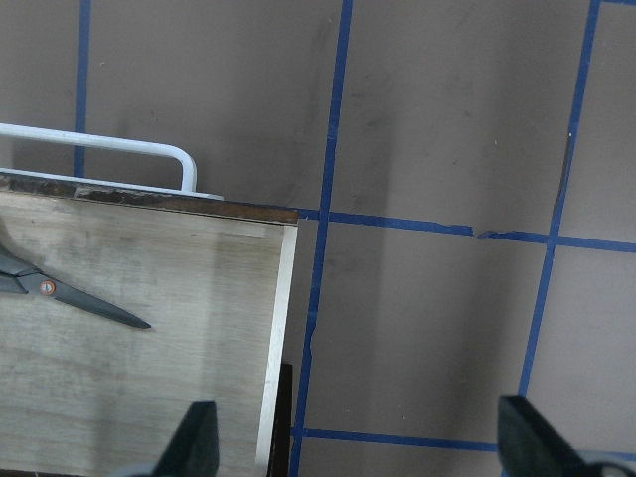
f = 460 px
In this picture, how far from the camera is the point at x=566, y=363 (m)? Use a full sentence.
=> Looking through the camera, the point at x=566, y=363 is about 0.496 m away.
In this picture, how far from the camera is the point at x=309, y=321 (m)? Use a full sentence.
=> Looking through the camera, the point at x=309, y=321 is about 0.480 m away.
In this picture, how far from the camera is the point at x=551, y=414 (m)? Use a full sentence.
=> Looking through the camera, the point at x=551, y=414 is about 0.506 m away.
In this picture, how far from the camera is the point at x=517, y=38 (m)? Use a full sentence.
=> Looking through the camera, the point at x=517, y=38 is about 0.439 m away.
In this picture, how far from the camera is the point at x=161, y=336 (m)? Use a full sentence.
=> Looking through the camera, the point at x=161, y=336 is about 0.356 m away.
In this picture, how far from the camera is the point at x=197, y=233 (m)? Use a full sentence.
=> Looking through the camera, the point at x=197, y=233 is about 0.349 m away.
